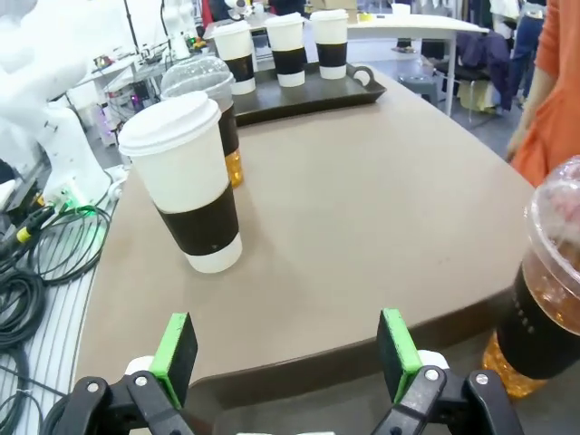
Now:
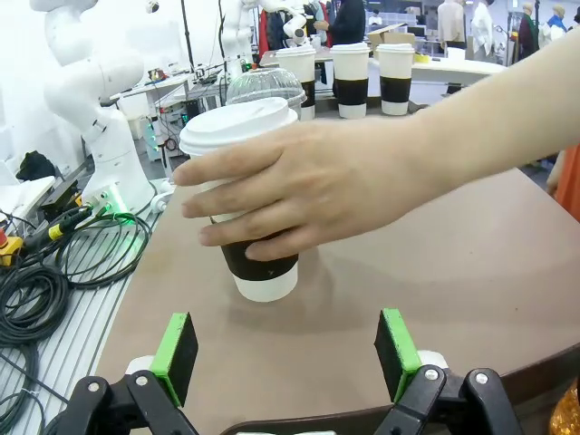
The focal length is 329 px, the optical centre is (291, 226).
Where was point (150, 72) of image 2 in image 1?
[96, 59]
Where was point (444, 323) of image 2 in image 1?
[376, 275]
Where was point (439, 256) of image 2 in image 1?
[371, 213]
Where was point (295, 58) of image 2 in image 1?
[230, 36]
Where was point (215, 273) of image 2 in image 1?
[170, 252]
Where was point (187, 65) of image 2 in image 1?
[131, 47]
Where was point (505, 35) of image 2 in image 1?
out of view
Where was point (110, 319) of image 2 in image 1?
[85, 309]
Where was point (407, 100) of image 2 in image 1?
[344, 63]
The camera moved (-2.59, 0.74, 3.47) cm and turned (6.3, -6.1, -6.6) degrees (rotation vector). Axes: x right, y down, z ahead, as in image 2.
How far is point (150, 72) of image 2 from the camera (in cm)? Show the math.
Same point in image 1: (96, 59)
Lens distortion: too large to triangulate
Estimated depth ~ 195.9 cm
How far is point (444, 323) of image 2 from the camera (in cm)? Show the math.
Same point in image 1: (376, 275)
Lens distortion: too large to triangulate
Estimated depth ~ 25.5 cm
